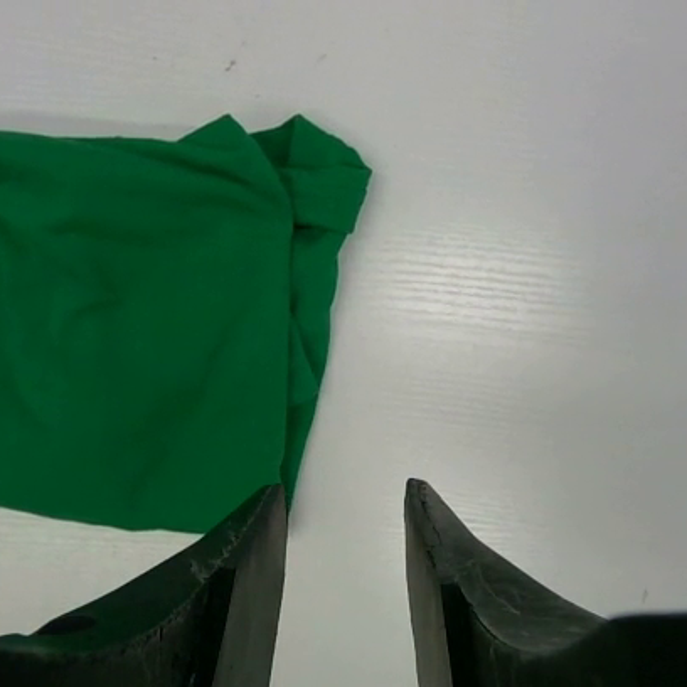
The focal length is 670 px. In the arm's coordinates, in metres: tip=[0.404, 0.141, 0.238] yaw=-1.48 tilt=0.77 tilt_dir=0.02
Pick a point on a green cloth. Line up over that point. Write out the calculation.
Green cloth: pixel (79, 324)
Where the gripper would land: (333, 404)
Error right in the picture: about -0.119 m
Error up in the picture: about 0.043 m
Picture right, in the arm's axes = (cos(yaw), sin(yaw)) = (cos(-1.48), sin(-1.48)) = (0.091, -0.996)
Picture up, in the arm's axes = (-sin(yaw), cos(yaw)) = (0.996, 0.091)
Move = error right * picture right + error up * picture up = -0.119 * (0.091, -0.996) + 0.043 * (0.996, 0.091) = (0.032, 0.122) m
Goal = tip + move = (0.404, 0.141) + (0.032, 0.122) = (0.436, 0.263) m
Distance to move = sqrt(0.032^2 + 0.122^2) = 0.126 m
Lined up to begin with (within 0.02 m)? 0.126 >= 0.02, so no
